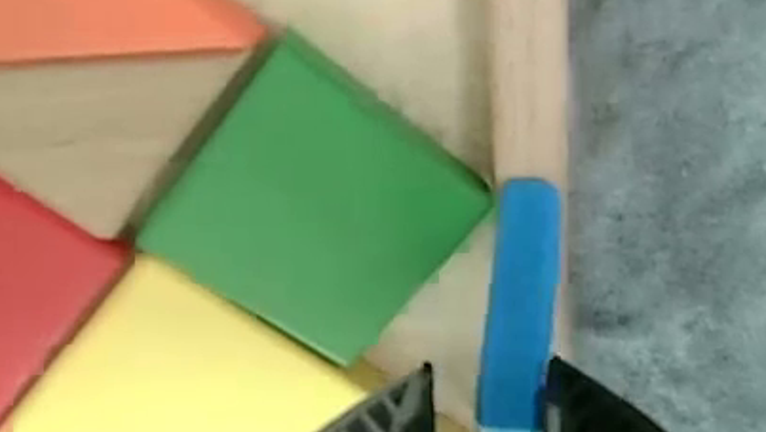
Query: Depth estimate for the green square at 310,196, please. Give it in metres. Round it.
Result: 0.11 m
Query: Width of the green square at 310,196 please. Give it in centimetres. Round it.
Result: 3 cm
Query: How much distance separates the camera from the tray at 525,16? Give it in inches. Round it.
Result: 4 in
